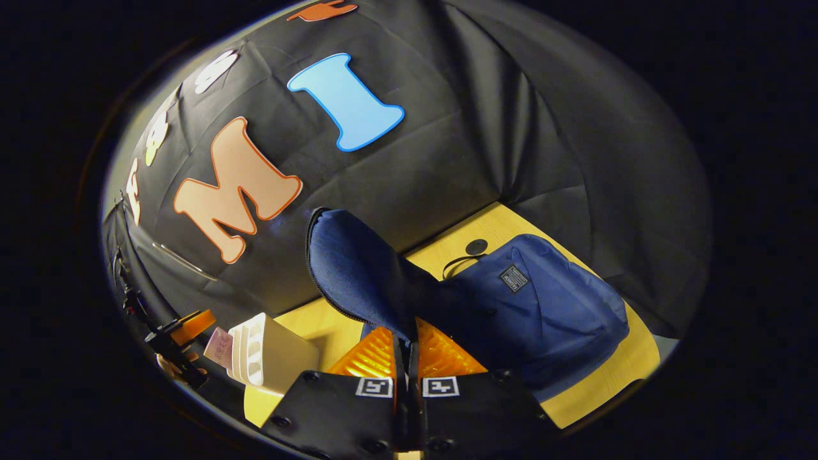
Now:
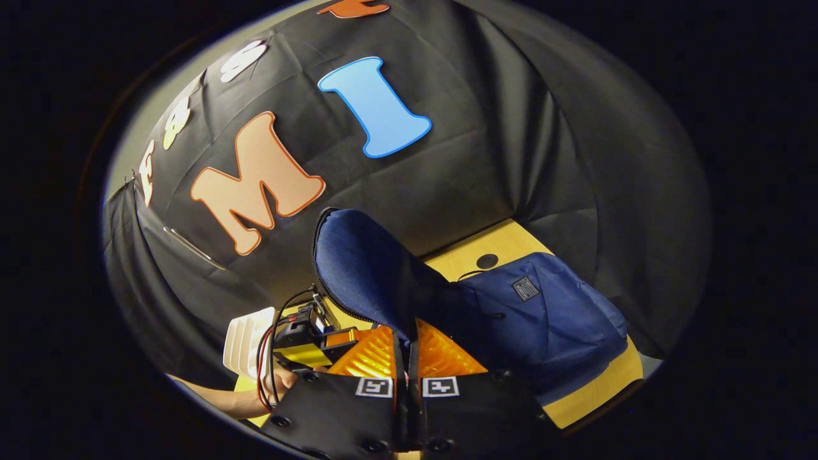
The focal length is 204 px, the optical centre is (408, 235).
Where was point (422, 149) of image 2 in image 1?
[396, 138]
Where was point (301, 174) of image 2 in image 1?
[278, 175]
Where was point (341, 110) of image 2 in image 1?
[312, 108]
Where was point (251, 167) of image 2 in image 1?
[228, 173]
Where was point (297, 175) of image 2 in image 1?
[274, 177]
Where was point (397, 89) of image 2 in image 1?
[366, 82]
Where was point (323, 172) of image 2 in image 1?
[299, 171]
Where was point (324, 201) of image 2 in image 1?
[303, 200]
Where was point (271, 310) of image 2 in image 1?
[262, 316]
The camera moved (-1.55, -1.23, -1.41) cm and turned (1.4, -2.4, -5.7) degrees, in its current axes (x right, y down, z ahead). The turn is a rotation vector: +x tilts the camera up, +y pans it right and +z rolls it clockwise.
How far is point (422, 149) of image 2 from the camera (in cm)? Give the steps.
In image 1: (396, 138)
Lens distortion: too large to triangulate
Depth by eye ≈ 41.0 cm
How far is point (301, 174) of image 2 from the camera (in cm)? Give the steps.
In image 1: (278, 175)
Lens distortion: too large to triangulate
Depth by eye ≈ 40.0 cm
